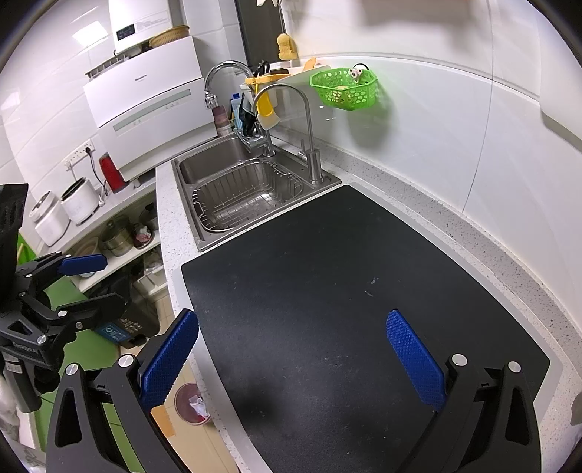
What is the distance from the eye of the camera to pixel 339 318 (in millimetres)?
324

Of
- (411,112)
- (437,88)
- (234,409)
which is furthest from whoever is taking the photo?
(411,112)

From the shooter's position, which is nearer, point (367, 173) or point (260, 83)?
point (260, 83)

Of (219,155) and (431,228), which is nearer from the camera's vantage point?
(431,228)

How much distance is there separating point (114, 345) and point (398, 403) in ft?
5.54

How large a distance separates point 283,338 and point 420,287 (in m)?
0.24

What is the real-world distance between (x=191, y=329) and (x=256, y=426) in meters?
0.24

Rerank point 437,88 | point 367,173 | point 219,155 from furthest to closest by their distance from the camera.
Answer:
1. point 219,155
2. point 367,173
3. point 437,88

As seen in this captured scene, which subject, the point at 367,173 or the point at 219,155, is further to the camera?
the point at 219,155

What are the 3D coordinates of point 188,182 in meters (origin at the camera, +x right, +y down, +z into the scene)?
(-0.483, -0.258, 0.979)

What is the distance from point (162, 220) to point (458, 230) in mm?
757

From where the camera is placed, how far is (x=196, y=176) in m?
1.05

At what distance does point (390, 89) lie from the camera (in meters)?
0.37

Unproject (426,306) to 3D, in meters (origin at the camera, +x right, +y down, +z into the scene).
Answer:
(0.219, 0.111, 0.307)

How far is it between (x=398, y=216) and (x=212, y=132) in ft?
3.25

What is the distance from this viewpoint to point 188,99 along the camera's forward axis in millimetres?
837

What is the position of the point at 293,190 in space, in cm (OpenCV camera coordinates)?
(0.6, -13.4, 65.0)

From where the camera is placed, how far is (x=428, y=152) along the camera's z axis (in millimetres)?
371

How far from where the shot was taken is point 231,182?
0.78m

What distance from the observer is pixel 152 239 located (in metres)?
1.22

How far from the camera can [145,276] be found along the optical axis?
4.194 feet

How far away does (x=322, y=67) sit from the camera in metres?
0.44

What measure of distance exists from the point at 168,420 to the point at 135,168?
4.420 ft
